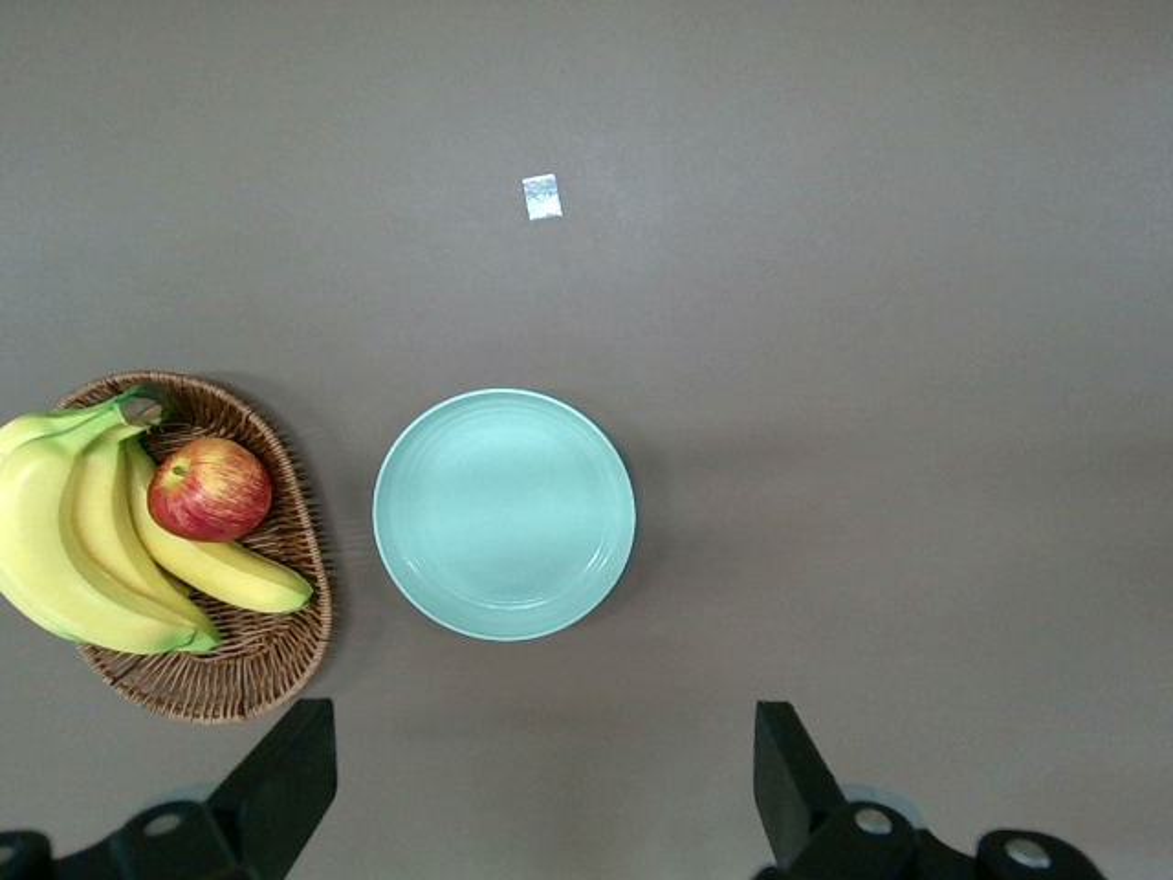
The distance of the brown wicker basket at pixel (266,659) from the mint-green plate at pixel (503,490) is about 23.9 cm.
The width across the mint-green plate works out to 19.9 cm.
By my estimate, the brown wicker basket is 57.2 cm from the camera.
